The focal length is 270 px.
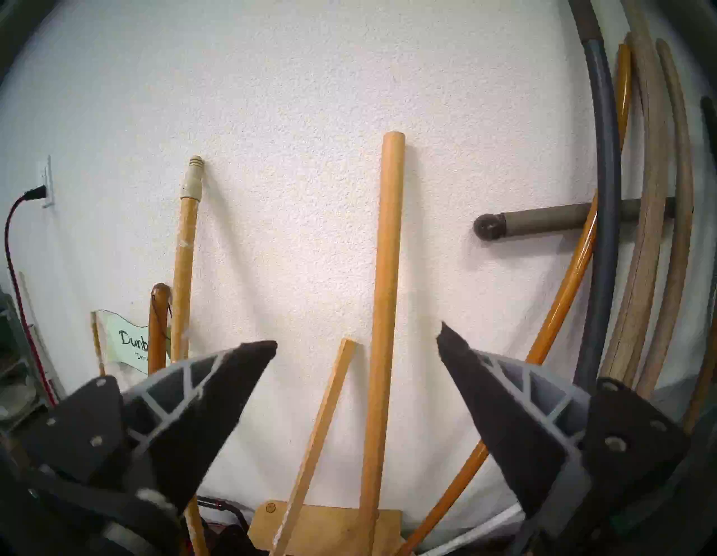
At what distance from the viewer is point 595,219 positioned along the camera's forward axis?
0.306 meters

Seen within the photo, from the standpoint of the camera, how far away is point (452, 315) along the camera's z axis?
1.421 ft

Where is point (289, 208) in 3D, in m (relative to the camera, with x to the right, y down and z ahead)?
(-0.099, -0.099, 0.413)

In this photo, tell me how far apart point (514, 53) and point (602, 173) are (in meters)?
0.200

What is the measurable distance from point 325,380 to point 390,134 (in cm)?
42.3

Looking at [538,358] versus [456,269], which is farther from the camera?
[456,269]

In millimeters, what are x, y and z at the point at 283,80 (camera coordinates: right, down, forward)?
(-101, -274, 359)

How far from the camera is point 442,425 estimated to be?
0.501 meters

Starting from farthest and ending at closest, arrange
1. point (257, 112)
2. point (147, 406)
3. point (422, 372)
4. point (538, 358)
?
point (422, 372) > point (257, 112) > point (538, 358) > point (147, 406)

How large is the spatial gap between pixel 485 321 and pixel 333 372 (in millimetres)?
261

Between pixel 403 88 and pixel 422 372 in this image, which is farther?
pixel 422 372

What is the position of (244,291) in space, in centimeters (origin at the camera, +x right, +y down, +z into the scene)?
(-19.0, 3.3, 46.5)

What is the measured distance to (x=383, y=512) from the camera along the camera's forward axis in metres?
0.602

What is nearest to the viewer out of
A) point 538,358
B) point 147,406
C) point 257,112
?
point 147,406

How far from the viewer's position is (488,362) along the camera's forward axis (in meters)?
0.087

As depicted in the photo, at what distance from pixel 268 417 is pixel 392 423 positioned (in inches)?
10.16

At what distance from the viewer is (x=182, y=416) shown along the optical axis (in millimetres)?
62

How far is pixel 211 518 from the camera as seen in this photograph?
731mm

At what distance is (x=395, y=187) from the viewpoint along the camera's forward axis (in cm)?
34.7

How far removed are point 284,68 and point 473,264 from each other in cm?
39.7

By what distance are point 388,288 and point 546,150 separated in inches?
11.67

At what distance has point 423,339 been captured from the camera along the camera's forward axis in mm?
452
